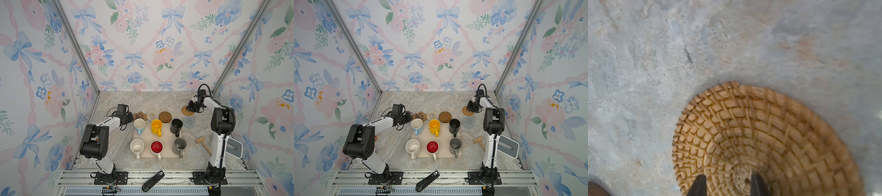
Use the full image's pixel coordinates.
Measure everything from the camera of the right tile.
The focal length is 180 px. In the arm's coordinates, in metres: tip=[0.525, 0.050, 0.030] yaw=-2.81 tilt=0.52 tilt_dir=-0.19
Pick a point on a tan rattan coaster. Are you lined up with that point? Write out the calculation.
Tan rattan coaster: pixel (789, 134)
Spot straight below the gripper: (731, 175)
Error right in the image ≈ 0.030 m
Error up in the image ≈ 0.032 m
Image right, in the arm's axes = (cos(yaw), sin(yaw)) = (cos(-2.81), sin(-2.81)) = (-0.946, -0.326)
Image up, in the arm's axes = (-sin(yaw), cos(yaw)) = (0.326, -0.946)
Move = error right · image right + error up · image up = 0.030 · (-0.946, -0.326) + 0.032 · (0.326, -0.946) = (-0.018, -0.040) m
New position = tip + move = (0.525, 0.050) + (-0.018, -0.040) = (0.507, 0.010) m
Length of the move = √((-0.018)² + (-0.040)²) = 0.044 m
Lined up (within 0.02 m)? 0.044 ≥ 0.02, so no
